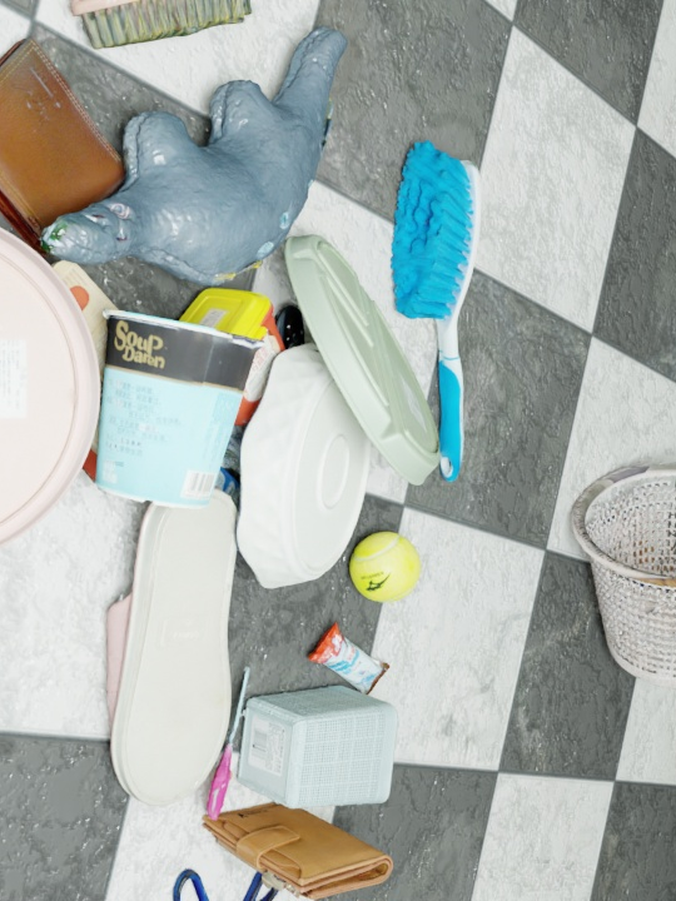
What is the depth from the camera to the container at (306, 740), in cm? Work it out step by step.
Opposite edges: (239, 748), (395, 747)
Real span across the line of sight: about 13.7 cm
Span in pixels = sqrt((395 - 239)^2 + (748 - 747)^2) = 156 px
Focal length: about 1150 px
Depth = focal length * real span / span in pixels = 1150 * 13.7 / 156 = 101.0 cm
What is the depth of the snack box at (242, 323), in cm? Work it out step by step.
Opposite edges: (197, 294), (257, 407)
Real span across the line of sight: about 10.1 cm
Span in pixels = sqrt((257 - 197)^2 + (407 - 294)^2) = 128 px
Depth = focal length * real span / span in pixels = 1150 * 10.1 / 128 = 90.7 cm
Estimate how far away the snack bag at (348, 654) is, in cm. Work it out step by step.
Opposite edges: (320, 638), (377, 683)
Real span across the line of sight: about 6.8 cm
Span in pixels = sqrt((377 - 320)^2 + (683 - 638)^2) = 73 px
Depth = focal length * real span / span in pixels = 1150 * 6.8 / 73 = 107.1 cm
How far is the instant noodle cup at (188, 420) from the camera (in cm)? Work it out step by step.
Opposite edges: (187, 322), (152, 502)
Real span across the line of sight: about 12.3 cm
Span in pixels = sqrt((187 - 152)^2 + (502 - 322)^2) = 183 px
Depth = focal length * real span / span in pixels = 1150 * 12.3 / 183 = 77.3 cm
